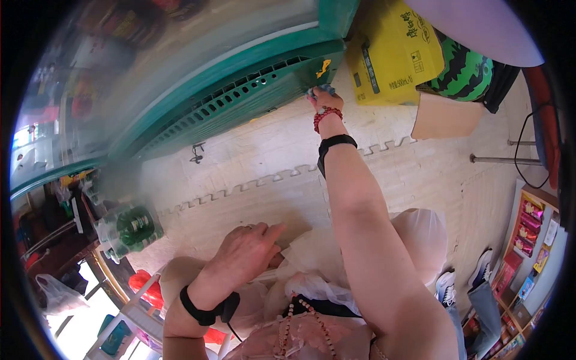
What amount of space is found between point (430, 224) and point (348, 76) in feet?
1.547

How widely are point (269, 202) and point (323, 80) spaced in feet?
1.266

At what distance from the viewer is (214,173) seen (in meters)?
0.568

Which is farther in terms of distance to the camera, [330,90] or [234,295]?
[330,90]

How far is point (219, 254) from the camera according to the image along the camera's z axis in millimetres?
245

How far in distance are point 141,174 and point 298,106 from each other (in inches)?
26.01

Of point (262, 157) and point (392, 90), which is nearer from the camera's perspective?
point (392, 90)

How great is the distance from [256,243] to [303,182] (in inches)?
12.63

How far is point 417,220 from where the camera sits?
0.202m

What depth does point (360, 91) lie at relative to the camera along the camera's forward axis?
0.436m

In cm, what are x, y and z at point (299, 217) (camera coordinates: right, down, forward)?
(2.6, 10.1, 57.5)

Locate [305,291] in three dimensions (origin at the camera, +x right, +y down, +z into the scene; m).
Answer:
(0.026, 0.194, 0.296)

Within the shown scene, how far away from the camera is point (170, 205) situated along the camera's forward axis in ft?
1.980

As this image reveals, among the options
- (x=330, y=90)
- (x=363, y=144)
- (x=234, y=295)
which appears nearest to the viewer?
(x=234, y=295)

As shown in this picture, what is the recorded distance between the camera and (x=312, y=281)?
29.1 centimetres

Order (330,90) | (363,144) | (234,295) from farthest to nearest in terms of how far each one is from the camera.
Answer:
(363,144) → (330,90) → (234,295)

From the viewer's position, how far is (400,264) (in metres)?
0.165

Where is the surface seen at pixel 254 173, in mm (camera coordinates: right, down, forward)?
(-113, -35, 559)

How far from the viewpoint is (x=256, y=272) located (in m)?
0.253

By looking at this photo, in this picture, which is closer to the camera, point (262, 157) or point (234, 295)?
point (234, 295)

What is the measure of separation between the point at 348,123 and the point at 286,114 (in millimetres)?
184

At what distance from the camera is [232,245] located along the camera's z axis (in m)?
0.255

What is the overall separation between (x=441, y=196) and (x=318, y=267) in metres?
0.545
